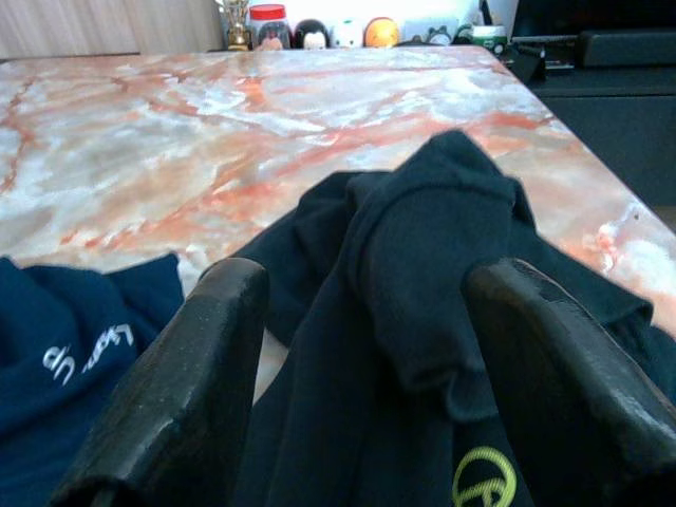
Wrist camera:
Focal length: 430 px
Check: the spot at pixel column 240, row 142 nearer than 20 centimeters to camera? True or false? False.
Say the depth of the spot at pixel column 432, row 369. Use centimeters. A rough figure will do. 13 centimeters.
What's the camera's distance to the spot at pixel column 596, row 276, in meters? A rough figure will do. 0.20 meters.
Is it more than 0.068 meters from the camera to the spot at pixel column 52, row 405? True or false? True.
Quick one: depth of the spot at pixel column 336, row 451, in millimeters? 135 millimeters.
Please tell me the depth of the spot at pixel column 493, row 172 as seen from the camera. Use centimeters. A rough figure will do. 17 centimeters.
